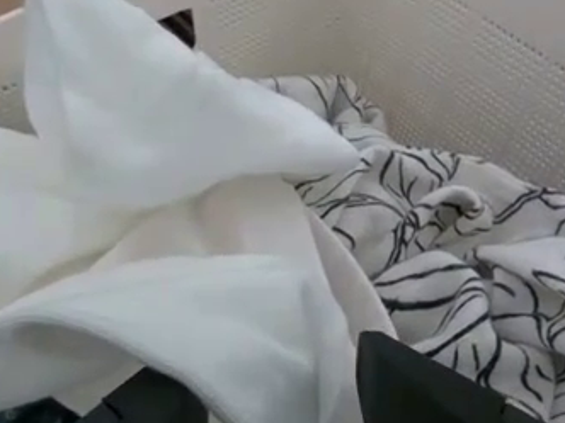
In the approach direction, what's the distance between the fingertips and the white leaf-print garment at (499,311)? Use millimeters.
To be level with the white leaf-print garment at (499,311), the gripper must still advance 33 mm.
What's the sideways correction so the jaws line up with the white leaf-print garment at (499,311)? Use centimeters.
Seen from the wrist camera, the white leaf-print garment at (499,311) is offset from the fingertips by 5.8 cm right.
